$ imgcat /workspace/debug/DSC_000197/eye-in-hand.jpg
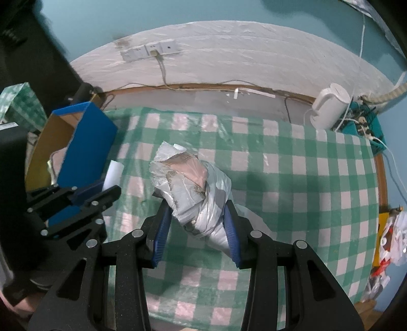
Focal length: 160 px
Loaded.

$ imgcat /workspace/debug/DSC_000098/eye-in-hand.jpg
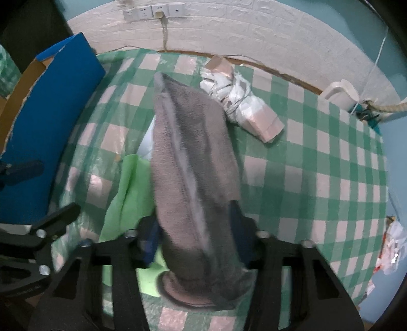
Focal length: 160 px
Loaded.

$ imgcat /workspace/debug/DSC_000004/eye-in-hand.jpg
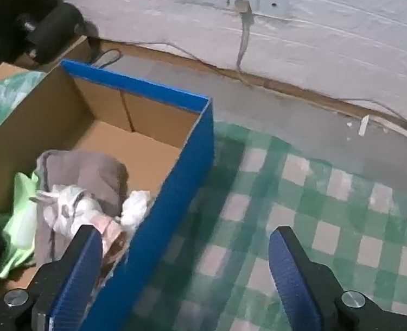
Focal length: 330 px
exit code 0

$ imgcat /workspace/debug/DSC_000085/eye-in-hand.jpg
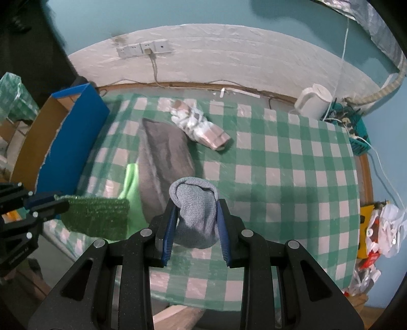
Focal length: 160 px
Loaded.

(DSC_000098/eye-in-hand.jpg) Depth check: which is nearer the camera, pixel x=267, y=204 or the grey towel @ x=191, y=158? Between pixel x=267, y=204 and the grey towel @ x=191, y=158, the lens is nearest to the grey towel @ x=191, y=158.
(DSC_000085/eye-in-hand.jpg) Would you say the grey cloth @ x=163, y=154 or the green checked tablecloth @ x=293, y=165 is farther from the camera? Of the pair the grey cloth @ x=163, y=154 and the green checked tablecloth @ x=293, y=165, the one farther out is the green checked tablecloth.
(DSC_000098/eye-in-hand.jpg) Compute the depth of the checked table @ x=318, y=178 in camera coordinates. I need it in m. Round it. The camera is separated from the checked table @ x=318, y=178 by 0.18m.
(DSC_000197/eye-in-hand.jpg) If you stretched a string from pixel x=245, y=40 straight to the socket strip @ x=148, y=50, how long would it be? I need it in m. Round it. The distance of pixel x=245, y=40 from the socket strip @ x=148, y=50 is about 0.49m.
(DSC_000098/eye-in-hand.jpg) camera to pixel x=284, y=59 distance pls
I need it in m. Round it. By my estimate, pixel x=284, y=59 is 0.55m from the camera.
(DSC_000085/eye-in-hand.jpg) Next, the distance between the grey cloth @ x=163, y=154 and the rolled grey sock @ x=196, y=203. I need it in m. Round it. As the crow flies, the grey cloth @ x=163, y=154 to the rolled grey sock @ x=196, y=203 is 0.14m.
